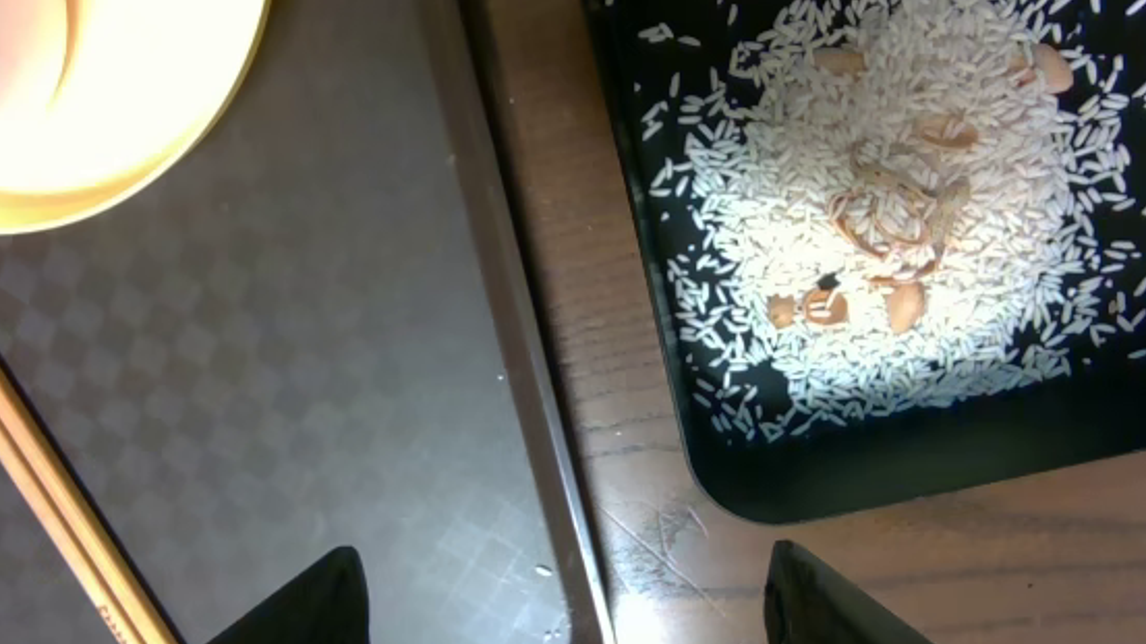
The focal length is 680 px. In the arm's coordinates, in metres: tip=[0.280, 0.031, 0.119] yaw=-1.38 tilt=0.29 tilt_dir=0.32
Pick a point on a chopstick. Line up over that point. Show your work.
Chopstick: pixel (32, 462)
Spot straight below the gripper: (571, 405)
Error right in the image ≈ -0.189 m
Error up in the image ≈ -0.022 m
Image right, in the arm's axes = (cos(yaw), sin(yaw)) = (cos(-1.38), sin(-1.38)) = (0.190, -0.982)
Image up, in the arm's axes = (-sin(yaw), cos(yaw)) = (0.982, 0.190)
Move = error right × image right + error up × image up = -0.189 × (0.190, -0.982) + (-0.022) × (0.982, 0.190) = (-0.058, 0.181) m
Goal = tip + move = (0.280, 0.031) + (-0.058, 0.181) = (0.222, 0.212) m
Length of the move = √((-0.058)² + 0.181²) = 0.190 m
Lined up before moving (within 0.02 m)? 0.190 ≥ 0.02, so no
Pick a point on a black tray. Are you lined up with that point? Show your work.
Black tray: pixel (1132, 404)
Spot straight below the gripper: (571, 405)
Error right in the image ≈ 0.171 m
Error up in the image ≈ 0.007 m
Image right, in the arm's axes = (cos(yaw), sin(yaw)) = (cos(-1.38), sin(-1.38)) = (0.190, -0.982)
Image up, in the arm's axes = (-sin(yaw), cos(yaw)) = (0.982, 0.190)
Move = error right × image right + error up × image up = 0.171 × (0.190, -0.982) + 0.007 × (0.982, 0.190) = (0.039, -0.167) m
Goal = tip + move = (0.280, 0.031) + (0.039, -0.167) = (0.319, -0.136) m
Length of the move = √(0.039² + (-0.167)²) = 0.171 m
Lined up (within 0.02 m)? 0.171 ≥ 0.02, so no
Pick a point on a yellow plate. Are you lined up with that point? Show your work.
Yellow plate: pixel (160, 40)
Spot straight below the gripper: (571, 405)
Error right in the image ≈ -0.126 m
Error up in the image ≈ 0.115 m
Image right, in the arm's axes = (cos(yaw), sin(yaw)) = (cos(-1.38), sin(-1.38)) = (0.190, -0.982)
Image up, in the arm's axes = (-sin(yaw), cos(yaw)) = (0.982, 0.190)
Move = error right × image right + error up × image up = -0.126 × (0.190, -0.982) + 0.115 × (0.982, 0.190) = (0.089, 0.146) m
Goal = tip + move = (0.280, 0.031) + (0.089, 0.146) = (0.369, 0.177) m
Length of the move = √(0.089² + 0.146²) = 0.171 m
Lined up (within 0.02 m)? 0.171 ≥ 0.02, so no
